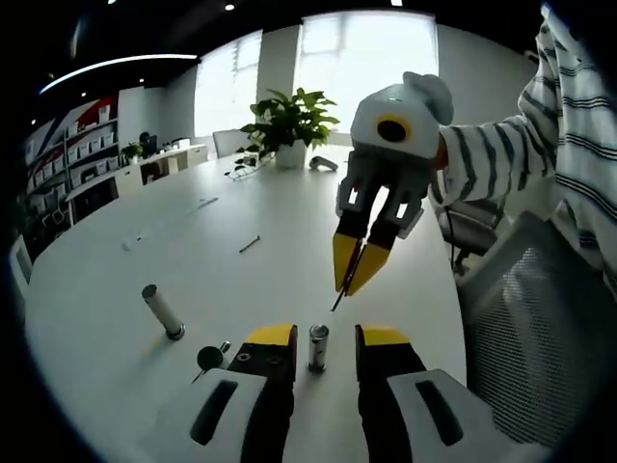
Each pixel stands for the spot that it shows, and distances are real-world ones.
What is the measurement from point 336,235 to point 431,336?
0.160m

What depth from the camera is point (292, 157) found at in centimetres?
81.0

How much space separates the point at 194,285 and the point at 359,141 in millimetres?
262

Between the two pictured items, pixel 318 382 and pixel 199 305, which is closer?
pixel 318 382

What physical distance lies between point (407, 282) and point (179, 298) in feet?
1.018

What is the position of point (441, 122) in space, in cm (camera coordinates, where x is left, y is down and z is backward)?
(-9.8, -9.4, -13.0)

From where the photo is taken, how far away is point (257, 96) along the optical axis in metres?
2.348

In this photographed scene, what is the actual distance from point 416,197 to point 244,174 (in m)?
0.729

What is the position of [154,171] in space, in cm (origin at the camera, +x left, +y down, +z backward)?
(304.2, -117.5, -262.6)

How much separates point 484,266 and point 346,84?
100.37 inches

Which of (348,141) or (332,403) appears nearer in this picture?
(332,403)

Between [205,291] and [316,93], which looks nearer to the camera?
[205,291]

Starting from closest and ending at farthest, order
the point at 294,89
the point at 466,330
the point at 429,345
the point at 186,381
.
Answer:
the point at 186,381, the point at 429,345, the point at 466,330, the point at 294,89

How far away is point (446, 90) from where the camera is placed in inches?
4.28

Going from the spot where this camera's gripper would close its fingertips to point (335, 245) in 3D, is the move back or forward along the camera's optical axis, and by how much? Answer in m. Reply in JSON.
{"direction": "forward", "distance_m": 0.052}

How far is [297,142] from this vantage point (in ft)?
2.600

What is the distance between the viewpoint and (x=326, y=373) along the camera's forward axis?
0.509 ft

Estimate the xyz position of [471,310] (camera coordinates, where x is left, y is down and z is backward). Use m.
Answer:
(-0.211, 0.104, -0.218)

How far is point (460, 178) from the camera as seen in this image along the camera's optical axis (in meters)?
0.197

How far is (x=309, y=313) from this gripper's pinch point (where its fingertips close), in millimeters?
108

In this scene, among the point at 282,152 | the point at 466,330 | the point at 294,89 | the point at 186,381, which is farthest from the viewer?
the point at 294,89

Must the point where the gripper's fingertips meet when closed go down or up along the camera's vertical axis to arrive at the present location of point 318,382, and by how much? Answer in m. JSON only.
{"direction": "down", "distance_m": 0.070}

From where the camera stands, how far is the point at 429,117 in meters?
0.120

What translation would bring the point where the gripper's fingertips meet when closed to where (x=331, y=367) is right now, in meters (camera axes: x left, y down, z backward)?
(-0.004, 0.062, -0.046)

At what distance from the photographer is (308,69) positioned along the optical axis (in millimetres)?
2003

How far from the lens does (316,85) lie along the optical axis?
6.828ft

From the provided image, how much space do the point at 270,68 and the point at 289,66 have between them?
0.322 m
